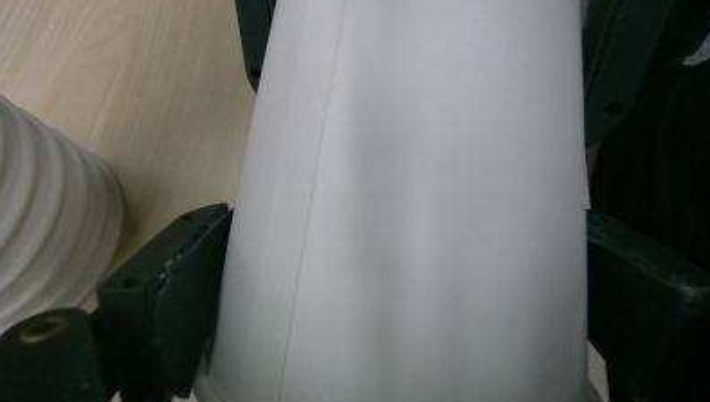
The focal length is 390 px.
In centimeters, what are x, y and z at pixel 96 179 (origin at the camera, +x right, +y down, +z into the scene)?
(-10.7, -0.9, 16.0)

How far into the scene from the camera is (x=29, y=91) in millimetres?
199

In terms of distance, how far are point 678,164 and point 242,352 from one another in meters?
0.25

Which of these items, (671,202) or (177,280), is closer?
(177,280)

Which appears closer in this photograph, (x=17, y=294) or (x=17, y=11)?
(x=17, y=294)

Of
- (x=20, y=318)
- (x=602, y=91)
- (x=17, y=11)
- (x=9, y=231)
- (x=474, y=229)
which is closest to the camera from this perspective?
(x=474, y=229)

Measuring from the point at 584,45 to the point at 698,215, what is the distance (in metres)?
0.18

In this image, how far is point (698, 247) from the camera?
0.20m

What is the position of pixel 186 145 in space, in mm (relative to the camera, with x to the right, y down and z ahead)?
(-80, -26, 184)

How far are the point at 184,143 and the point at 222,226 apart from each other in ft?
0.39

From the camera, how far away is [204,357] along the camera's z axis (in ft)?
0.25

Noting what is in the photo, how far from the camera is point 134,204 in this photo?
6.87 inches

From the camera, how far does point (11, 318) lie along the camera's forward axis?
0.450 ft

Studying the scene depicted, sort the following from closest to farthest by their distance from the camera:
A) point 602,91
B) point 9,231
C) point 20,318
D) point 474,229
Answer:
point 474,229 → point 602,91 → point 9,231 → point 20,318

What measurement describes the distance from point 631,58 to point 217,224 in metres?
0.09

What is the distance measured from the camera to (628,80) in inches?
2.99

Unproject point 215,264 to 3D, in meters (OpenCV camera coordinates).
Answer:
(-0.029, 0.013, 0.081)

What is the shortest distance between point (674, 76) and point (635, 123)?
1.82 inches

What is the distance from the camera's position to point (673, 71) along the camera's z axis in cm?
25.7

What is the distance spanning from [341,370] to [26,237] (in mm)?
127

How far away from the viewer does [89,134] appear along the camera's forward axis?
7.42 inches

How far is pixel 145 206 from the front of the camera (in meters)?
0.17

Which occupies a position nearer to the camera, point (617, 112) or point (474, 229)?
point (474, 229)
